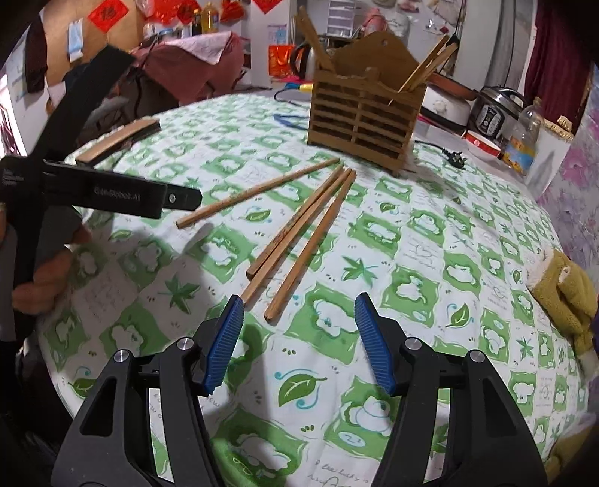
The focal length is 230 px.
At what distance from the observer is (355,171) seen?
0.270m

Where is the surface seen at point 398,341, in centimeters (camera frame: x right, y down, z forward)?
(3.6, 3.7, 7.2)

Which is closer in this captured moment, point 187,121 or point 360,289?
point 360,289

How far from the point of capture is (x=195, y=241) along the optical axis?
168 millimetres

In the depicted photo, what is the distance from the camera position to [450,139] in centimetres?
56.3

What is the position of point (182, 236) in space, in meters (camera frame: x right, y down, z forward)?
(-0.095, -0.003, 0.169)

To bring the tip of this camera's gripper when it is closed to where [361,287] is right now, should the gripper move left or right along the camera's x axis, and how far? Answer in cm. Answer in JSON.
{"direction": "right", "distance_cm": 4.2}

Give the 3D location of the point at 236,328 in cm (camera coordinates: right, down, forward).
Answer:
(-2.9, 4.0, 9.6)

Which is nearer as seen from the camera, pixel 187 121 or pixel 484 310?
pixel 484 310

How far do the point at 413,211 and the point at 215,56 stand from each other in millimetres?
1875

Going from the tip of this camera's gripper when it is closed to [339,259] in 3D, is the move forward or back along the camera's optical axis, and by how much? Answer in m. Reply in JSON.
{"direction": "forward", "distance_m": 0.042}

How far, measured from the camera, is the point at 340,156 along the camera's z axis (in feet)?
0.990

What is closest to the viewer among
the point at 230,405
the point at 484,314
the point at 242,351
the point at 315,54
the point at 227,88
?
the point at 230,405

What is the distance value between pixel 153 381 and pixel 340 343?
102 millimetres

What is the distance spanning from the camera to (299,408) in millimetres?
95

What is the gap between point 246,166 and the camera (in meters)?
0.254

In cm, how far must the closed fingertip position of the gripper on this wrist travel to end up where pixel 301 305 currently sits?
1.4

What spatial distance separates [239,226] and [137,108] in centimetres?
228.4

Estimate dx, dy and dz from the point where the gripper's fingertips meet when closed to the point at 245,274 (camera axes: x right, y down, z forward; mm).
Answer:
(-39, -13, 25)

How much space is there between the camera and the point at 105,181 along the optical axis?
0.089 meters

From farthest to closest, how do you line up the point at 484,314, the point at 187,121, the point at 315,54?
1. the point at 187,121
2. the point at 315,54
3. the point at 484,314

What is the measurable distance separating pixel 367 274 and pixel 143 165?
29.9cm

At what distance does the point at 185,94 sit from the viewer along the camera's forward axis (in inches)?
51.34

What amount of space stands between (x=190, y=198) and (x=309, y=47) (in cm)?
105.5

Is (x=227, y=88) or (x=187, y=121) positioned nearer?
(x=187, y=121)

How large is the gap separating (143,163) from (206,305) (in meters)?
0.241

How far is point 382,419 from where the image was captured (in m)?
0.091
